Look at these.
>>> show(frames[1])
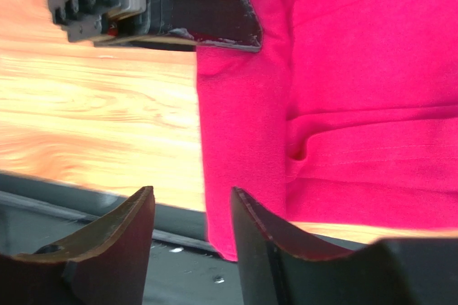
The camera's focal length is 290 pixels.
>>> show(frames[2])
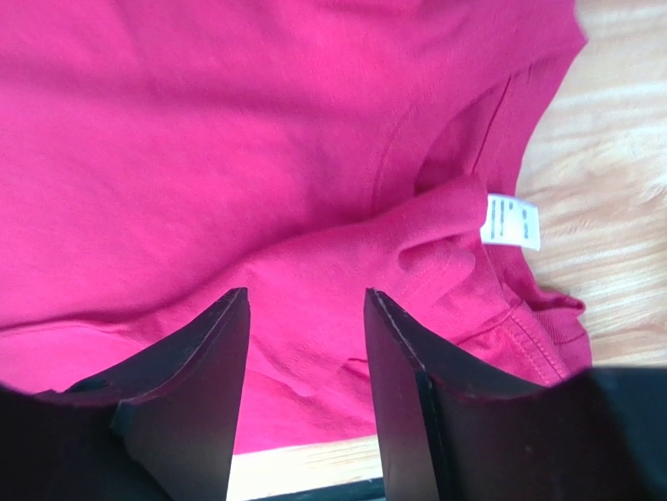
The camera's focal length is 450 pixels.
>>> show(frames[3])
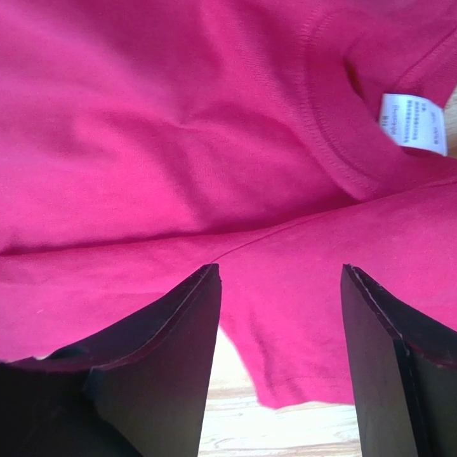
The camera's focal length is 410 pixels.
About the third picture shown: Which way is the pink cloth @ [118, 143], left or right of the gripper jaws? Left.
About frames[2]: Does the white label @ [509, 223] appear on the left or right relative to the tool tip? Right.
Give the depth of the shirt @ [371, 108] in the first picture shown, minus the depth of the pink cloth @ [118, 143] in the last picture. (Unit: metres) -0.050 m.
